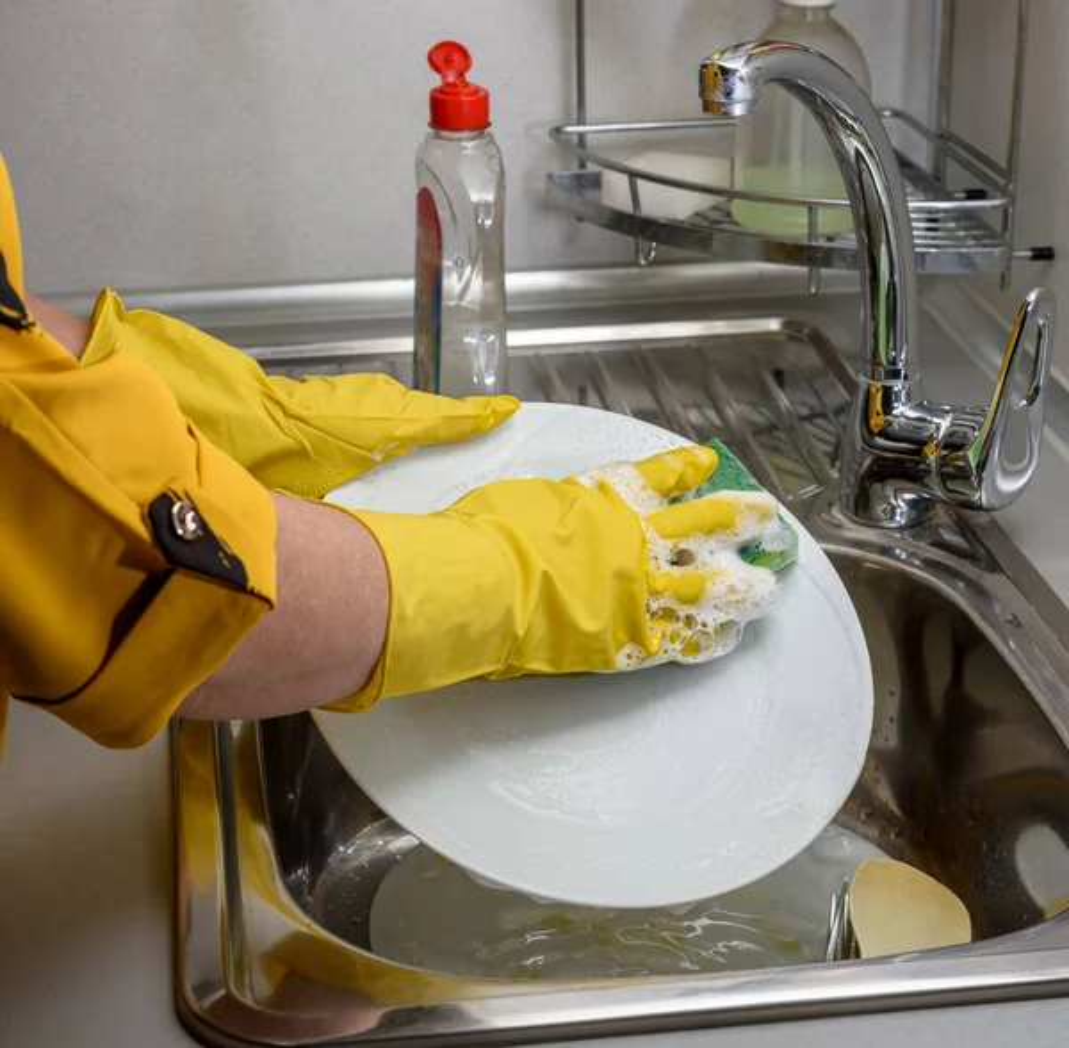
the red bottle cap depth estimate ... 118.8 centimeters
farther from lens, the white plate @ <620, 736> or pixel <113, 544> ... The white plate @ <620, 736>
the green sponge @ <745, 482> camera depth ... 112.3 centimeters
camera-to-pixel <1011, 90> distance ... 135.6 centimeters
